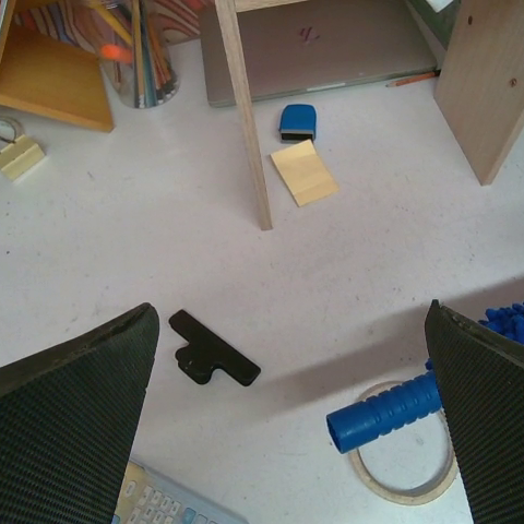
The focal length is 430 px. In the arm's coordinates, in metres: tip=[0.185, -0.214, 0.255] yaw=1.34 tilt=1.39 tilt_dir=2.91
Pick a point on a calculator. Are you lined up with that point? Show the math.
Calculator: at (151, 499)
Where the gripper would land if lowered straight down: (303, 425)
Offset right in the picture: about -0.119 m
Offset up in the picture: about -0.056 m
Picture right, in the arm's axes = (cos(yaw), sin(yaw)) = (cos(1.34), sin(1.34)) = (0.229, 0.973)
Picture up, in the arm's axes = (-sin(yaw), cos(yaw)) = (-0.973, 0.229)
Move = offset right * picture right + offset up * picture up = -0.119 * (0.229, 0.973) + (-0.056) * (-0.973, 0.229) = (0.027, -0.129) m
Goal = tip + move = (0.185, -0.214) + (0.027, -0.129) = (0.212, -0.343) m
Length of the move = sqrt(0.027^2 + (-0.129)^2) = 0.132 m
Lined up (within 0.02 m)? 0.132 >= 0.02, so no
